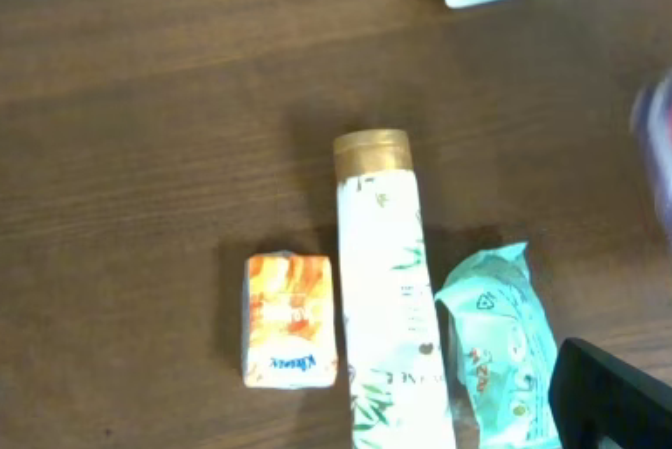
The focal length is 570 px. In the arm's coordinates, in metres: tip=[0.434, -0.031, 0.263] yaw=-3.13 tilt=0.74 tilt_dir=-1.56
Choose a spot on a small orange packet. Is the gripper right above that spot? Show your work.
Small orange packet: pixel (292, 359)
Where the gripper would land: (274, 352)
Gap right in the image ≈ 0.011 m
Gap up in the image ≈ -0.003 m
Image right, in the arm's axes = (cos(yaw), sin(yaw)) = (cos(-3.13), sin(-3.13)) = (-1.000, -0.012)
Image up, in the arm's axes = (-sin(yaw), cos(yaw)) = (0.012, -1.000)
Move = gap right · image right + gap up · image up = 0.011 · (-1.000, -0.012) + (-0.003) · (0.012, -1.000) = (-0.011, 0.003) m
New position = tip + move = (0.434, -0.031) + (-0.011, 0.003) = (0.423, -0.028) m
Distance to move = √((-0.011)² + 0.003²) = 0.011 m
Lined up (within 0.02 m)? 0.011 < 0.02, so yes
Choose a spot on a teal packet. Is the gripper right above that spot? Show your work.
Teal packet: pixel (501, 355)
Where the gripper would land: (274, 352)
Gap right in the image ≈ 0.127 m
Gap up in the image ≈ 0.000 m
Image right, in the arm's axes = (cos(yaw), sin(yaw)) = (cos(-3.13), sin(-3.13)) = (-1.000, -0.012)
Image up, in the arm's axes = (-sin(yaw), cos(yaw)) = (0.012, -1.000)
Move = gap right · image right + gap up · image up = 0.127 · (-1.000, -0.012) + 0.000 · (0.012, -1.000) = (-0.127, -0.002) m
New position = tip + move = (0.434, -0.031) + (-0.127, -0.002) = (0.307, -0.033) m
Distance to move = √((-0.127)² + (-0.002)²) = 0.127 m
Lined up (within 0.02 m)? 0.127 ≥ 0.02, so no
